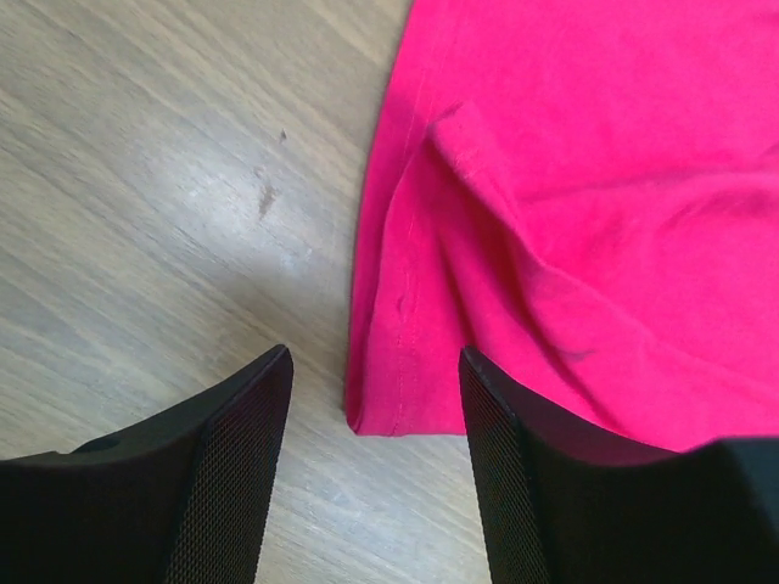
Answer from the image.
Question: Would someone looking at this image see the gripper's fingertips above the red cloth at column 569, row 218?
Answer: no

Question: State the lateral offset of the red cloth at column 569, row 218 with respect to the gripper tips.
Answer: right: 89mm

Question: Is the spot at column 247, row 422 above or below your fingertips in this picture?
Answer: below

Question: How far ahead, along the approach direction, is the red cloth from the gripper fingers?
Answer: 90mm

